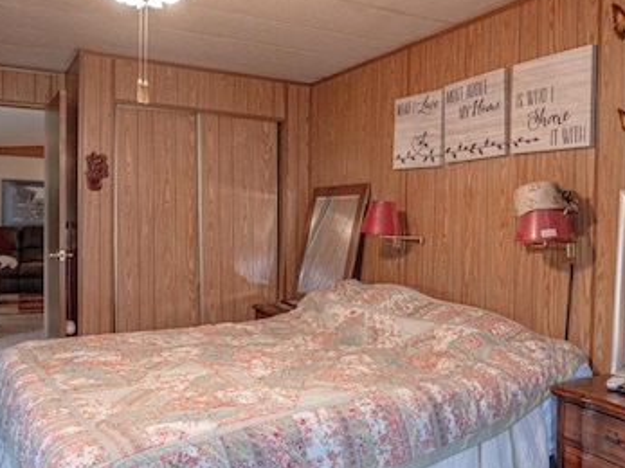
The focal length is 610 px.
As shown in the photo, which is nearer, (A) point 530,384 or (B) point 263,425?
(B) point 263,425

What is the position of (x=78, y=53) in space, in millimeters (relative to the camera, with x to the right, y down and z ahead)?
(-1437, -1107, 3907)

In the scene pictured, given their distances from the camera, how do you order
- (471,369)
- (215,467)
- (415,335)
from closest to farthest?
1. (215,467)
2. (471,369)
3. (415,335)

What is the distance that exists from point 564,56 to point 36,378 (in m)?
2.48

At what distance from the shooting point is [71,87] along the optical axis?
13.9 feet

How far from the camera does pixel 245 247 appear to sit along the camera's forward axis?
452 centimetres

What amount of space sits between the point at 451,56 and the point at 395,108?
0.50 metres

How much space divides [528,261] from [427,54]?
1.37 meters

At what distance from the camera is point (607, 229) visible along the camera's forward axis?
8.15ft

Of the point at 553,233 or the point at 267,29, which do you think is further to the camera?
the point at 267,29

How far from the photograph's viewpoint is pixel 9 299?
897 centimetres

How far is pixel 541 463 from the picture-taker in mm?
2324

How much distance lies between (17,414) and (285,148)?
120 inches

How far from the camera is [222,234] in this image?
444 centimetres

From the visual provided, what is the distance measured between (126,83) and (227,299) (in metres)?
1.60

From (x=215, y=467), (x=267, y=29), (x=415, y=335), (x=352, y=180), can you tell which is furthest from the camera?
(x=352, y=180)

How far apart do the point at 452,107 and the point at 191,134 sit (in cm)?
192

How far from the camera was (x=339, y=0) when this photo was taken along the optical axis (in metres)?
2.96

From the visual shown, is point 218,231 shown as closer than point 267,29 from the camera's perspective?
No

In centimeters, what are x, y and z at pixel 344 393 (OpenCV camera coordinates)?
(11, 53, 199)

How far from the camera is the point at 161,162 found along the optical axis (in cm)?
424

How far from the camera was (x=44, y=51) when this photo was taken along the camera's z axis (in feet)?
12.8

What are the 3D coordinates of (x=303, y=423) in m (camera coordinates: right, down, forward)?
(-0.02, 0.55, 1.74)
